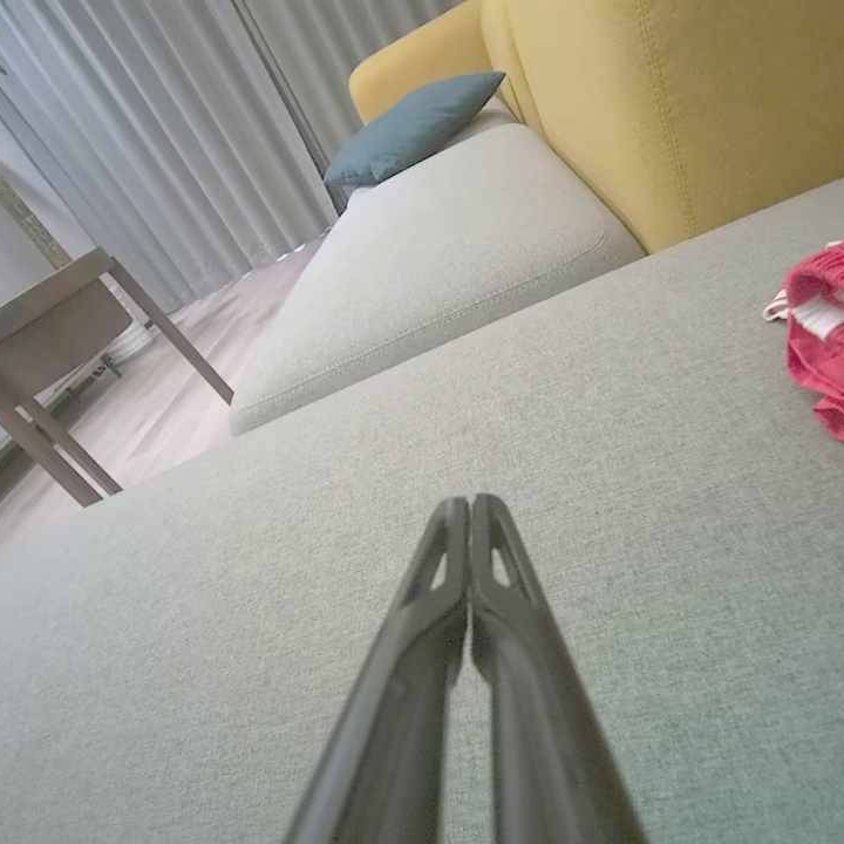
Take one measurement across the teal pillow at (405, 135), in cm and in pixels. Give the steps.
Actual size ≈ 61.9 cm
Edges: (328, 190), (494, 72)
Size in the image = √((494 − 328)² + (190 − 72)²) = 204 px
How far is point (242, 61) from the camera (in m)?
3.15
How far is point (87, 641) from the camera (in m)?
0.36
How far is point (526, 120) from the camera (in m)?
1.58
